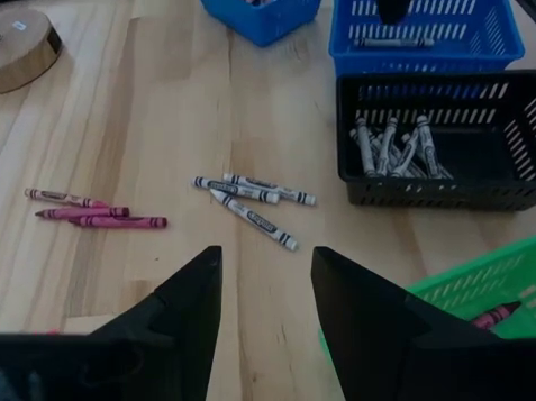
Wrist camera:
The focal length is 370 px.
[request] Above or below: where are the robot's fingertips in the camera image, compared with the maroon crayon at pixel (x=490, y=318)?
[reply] Above.
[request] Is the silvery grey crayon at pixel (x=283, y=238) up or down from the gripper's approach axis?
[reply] Down.
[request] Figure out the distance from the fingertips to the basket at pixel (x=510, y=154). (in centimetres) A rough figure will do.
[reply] ~29 cm.
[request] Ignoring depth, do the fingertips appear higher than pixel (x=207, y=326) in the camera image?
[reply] Yes.
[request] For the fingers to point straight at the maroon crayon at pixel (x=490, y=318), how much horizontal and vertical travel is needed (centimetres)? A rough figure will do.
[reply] Right 15 cm and down 9 cm.
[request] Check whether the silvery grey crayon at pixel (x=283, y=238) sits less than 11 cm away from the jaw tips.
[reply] No.
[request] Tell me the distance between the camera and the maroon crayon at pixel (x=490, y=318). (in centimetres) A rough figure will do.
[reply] ~23 cm.
